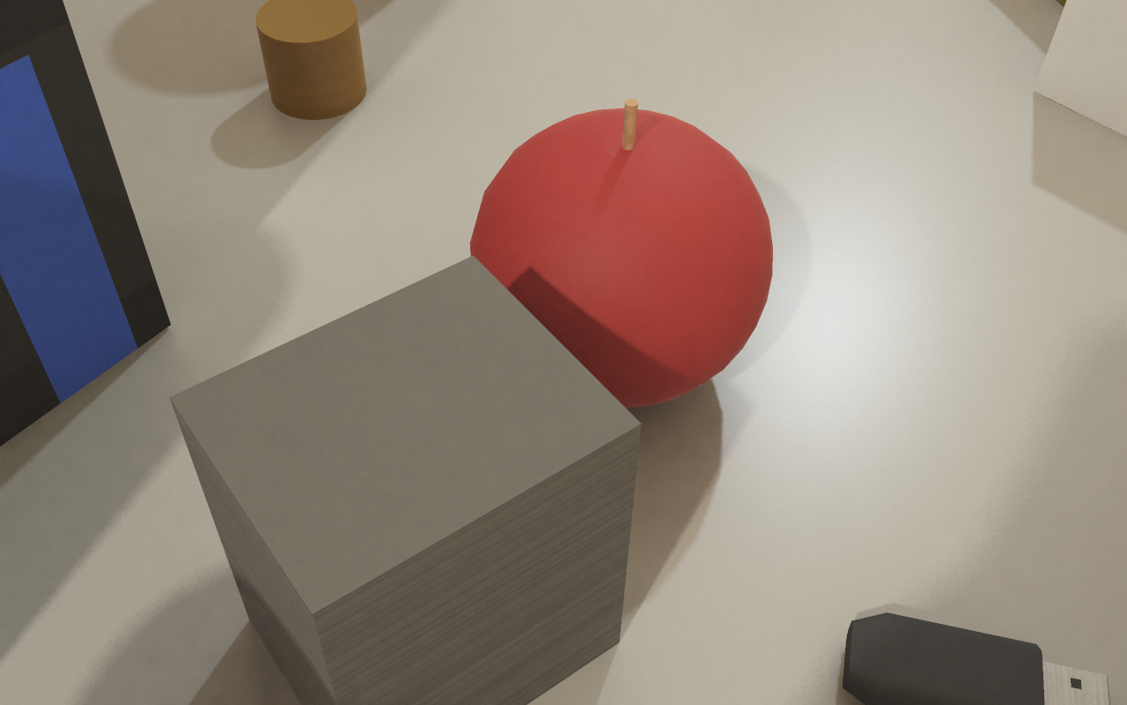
Question: Pixel (254, 25) or the block @ (421, 499), which one's closer?
Answer: The block @ (421, 499)

Question: please estimate depth for the cylinder @ (312, 56)
Answer: 31.2 centimeters

Question: Give me the direct distance from pixel (65, 520) to the block @ (421, 499).
Answer: 11.1 centimeters

Question: Depth estimate for pixel (569, 152), please.
Answer: 22.5 centimeters

Question: Tell me: pixel (637, 152) or pixel (1027, 232), which is nearer the camera?
Answer: Pixel (637, 152)

